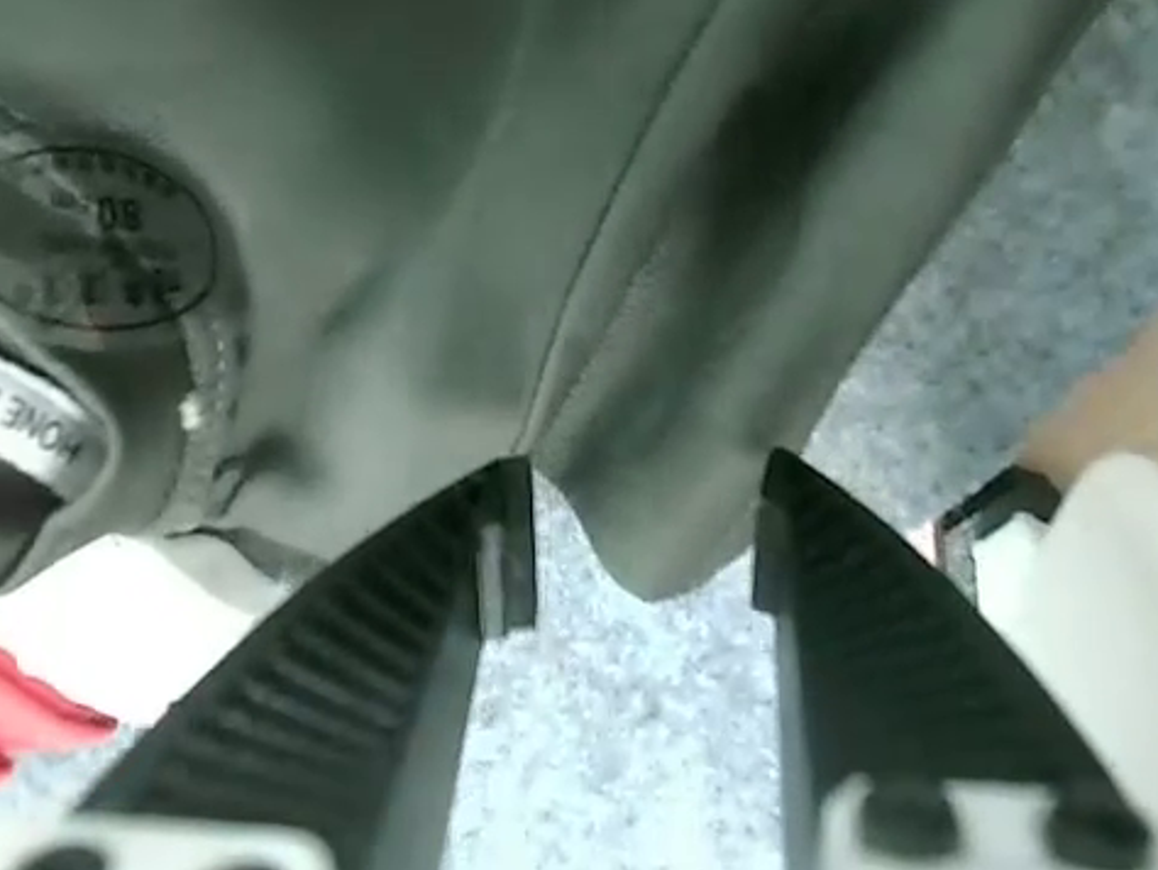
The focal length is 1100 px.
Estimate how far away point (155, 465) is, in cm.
14.8
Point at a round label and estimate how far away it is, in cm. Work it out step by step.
Position in the image: (79, 228)
Opposite edges: (32, 319), (139, 161)
Apparent size = sqrt((139 - 32)**2 + (319 - 161)**2) = 191 px
True size ~ 2.3 cm
Distance = focal length * true size / apparent size = 1100 * 2.3 / 191 = 13.2 cm
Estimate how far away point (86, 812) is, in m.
0.077
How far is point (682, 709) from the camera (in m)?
0.185
